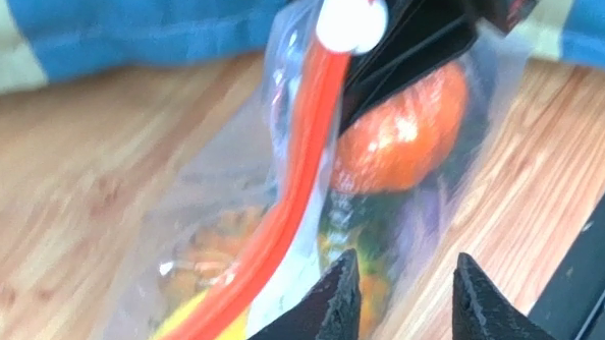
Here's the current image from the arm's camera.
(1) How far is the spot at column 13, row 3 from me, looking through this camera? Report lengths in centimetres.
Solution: 39.6 cm
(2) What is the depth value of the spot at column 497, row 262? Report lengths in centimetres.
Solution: 43.0 cm
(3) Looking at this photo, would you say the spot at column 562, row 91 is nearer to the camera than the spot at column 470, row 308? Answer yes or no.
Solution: no
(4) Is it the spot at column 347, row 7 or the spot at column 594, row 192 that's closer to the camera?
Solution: the spot at column 347, row 7
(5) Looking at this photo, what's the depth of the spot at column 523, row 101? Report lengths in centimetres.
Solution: 46.9 cm
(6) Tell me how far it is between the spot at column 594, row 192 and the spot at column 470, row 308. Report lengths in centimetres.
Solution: 37.9 cm
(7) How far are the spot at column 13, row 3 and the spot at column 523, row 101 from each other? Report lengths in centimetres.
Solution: 33.0 cm
